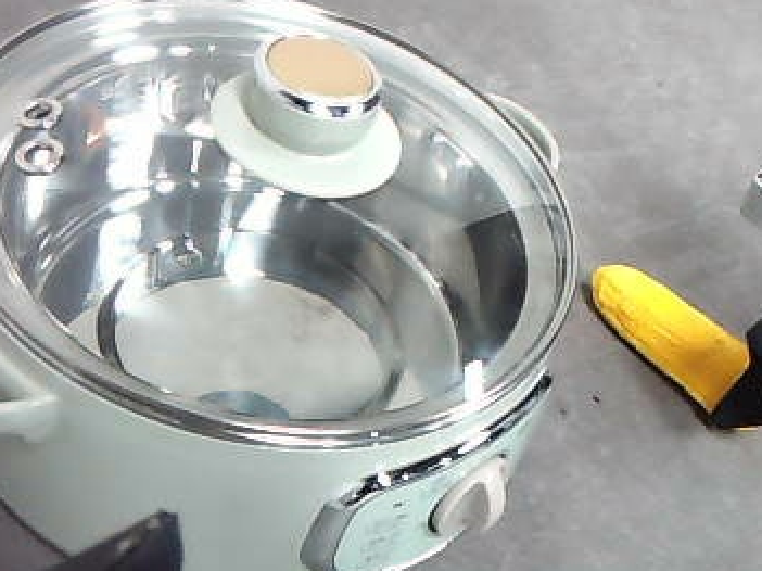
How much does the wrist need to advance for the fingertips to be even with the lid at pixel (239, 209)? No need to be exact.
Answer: 35 cm more.
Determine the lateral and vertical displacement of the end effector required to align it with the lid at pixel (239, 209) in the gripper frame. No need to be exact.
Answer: Move the gripper 13 cm left and 4 cm down.
